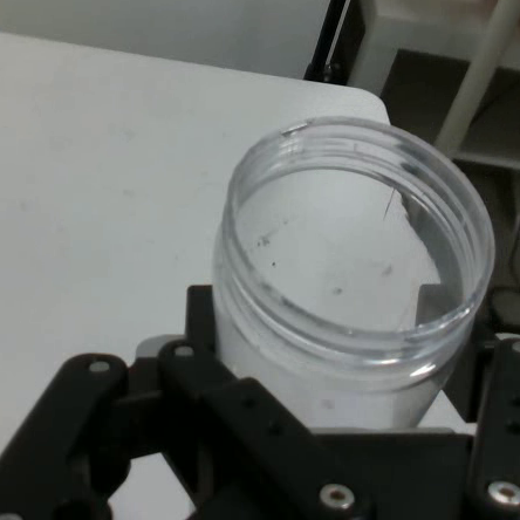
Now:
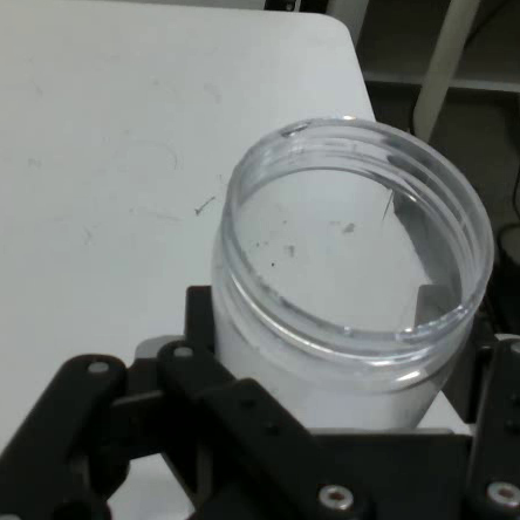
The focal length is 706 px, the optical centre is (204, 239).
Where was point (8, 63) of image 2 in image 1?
[106, 113]
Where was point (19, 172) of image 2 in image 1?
[120, 205]
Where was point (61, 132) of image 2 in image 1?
[152, 174]
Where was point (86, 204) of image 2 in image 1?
[176, 235]
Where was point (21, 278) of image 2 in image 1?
[127, 290]
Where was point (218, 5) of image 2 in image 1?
[258, 70]
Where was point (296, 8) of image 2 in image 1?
[333, 81]
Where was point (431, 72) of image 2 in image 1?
[442, 144]
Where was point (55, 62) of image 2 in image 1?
[144, 115]
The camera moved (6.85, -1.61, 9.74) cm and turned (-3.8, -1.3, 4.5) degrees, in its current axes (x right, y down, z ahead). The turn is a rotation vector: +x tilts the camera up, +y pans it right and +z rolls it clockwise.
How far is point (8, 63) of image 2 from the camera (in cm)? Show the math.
Same point in image 1: (106, 113)
Lens distortion: small
With the camera's turn undone = (106, 113) rotated by (3.8, 1.3, -4.5) degrees = (110, 72)
Shift in x = 110 - 8 = 102 px
Pixels from centre = 110 - 204 = -94 px
Depth = (focal length * move right - pixels from centre * move ahead) / shift = (706 * 6.85 - (-94) * 9.74) / 102 = (4836.1 - (-915.56)) / 102 = 5751.66 / 102 = 56.4 cm
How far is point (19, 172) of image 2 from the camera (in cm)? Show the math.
Same point in image 1: (120, 205)
Lens distortion: small
With the camera's turn undone = (120, 205) rotated by (3.8, 1.3, -4.5) degrees = (132, 164)
Shift in x = 132 - 19 = 113 px
Pixels from centre = 132 - 204 = -72 px
Depth = (focal length * move right - pixels from centre * move ahead) / shift = (706 * 6.85 - (-72) * 9.74) / 113 = (4836.1 - (-701.28)) / 113 = 5537.38 / 113 = 49.0 cm
